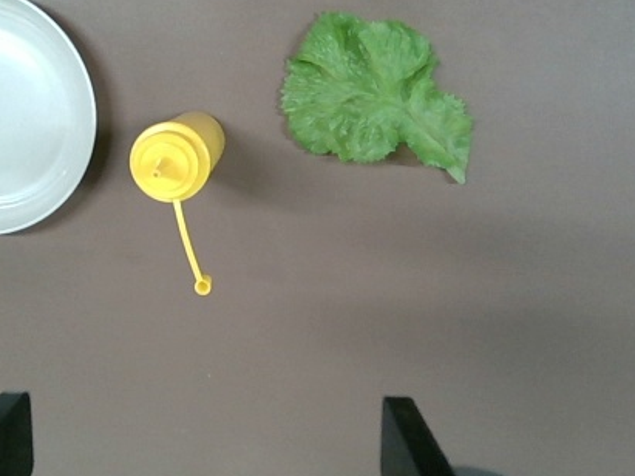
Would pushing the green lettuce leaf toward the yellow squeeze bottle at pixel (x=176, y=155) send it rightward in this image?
no
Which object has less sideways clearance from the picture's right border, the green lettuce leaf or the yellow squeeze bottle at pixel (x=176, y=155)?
the green lettuce leaf
